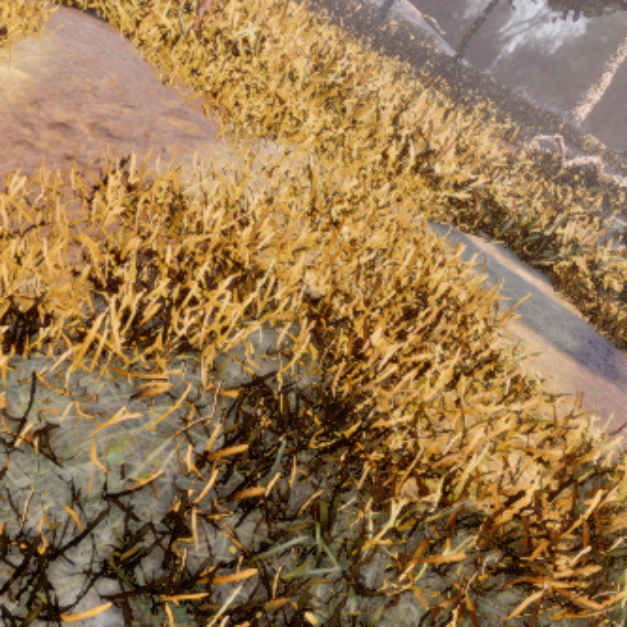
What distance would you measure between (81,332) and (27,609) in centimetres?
181

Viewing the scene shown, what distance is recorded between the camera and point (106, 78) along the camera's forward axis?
7.35 metres

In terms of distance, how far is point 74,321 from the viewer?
161 inches

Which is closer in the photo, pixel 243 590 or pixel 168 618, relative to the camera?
pixel 168 618

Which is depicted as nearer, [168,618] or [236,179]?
[168,618]

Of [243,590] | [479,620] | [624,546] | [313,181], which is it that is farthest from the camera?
[313,181]

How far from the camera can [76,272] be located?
14.3 feet

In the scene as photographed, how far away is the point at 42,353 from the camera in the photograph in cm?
372

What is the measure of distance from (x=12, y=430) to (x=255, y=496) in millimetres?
1446

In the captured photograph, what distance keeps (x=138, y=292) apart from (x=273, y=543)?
7.46 feet

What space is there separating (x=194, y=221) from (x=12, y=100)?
285 cm

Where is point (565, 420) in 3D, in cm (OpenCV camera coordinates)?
(187, 80, 488)

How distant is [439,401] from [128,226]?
2.85m

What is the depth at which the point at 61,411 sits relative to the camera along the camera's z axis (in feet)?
11.5

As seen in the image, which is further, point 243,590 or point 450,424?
point 450,424

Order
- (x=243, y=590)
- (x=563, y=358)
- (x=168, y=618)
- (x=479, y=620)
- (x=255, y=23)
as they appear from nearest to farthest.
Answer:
(x=168, y=618) < (x=243, y=590) < (x=479, y=620) < (x=563, y=358) < (x=255, y=23)

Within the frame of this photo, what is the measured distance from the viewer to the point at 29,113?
5.99 metres

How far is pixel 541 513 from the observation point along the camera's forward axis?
13.5ft

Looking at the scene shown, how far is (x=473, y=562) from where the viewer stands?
3793mm

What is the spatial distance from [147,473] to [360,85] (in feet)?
38.3

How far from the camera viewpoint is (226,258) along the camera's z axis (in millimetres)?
4953

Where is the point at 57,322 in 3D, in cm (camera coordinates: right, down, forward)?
(-163, 6, 365)

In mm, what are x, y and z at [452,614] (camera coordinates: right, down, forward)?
(680, 1522, 3222)
